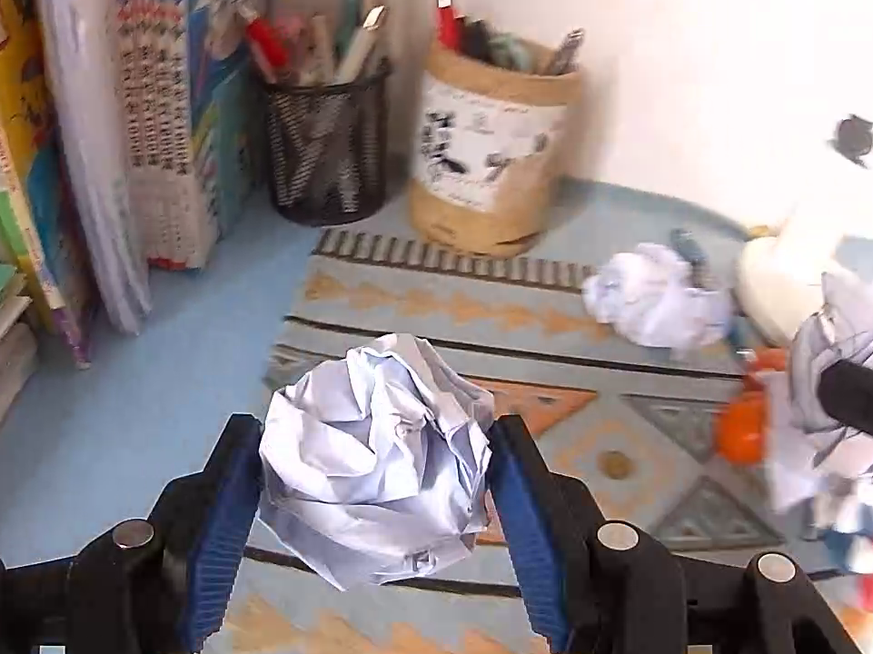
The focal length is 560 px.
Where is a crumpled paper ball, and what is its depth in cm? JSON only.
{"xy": [374, 458], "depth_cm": 10.2}
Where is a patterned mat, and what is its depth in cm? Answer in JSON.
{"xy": [450, 639], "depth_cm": 16.9}
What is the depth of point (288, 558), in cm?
19.1
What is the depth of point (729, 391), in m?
0.262
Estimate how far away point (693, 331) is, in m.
0.261
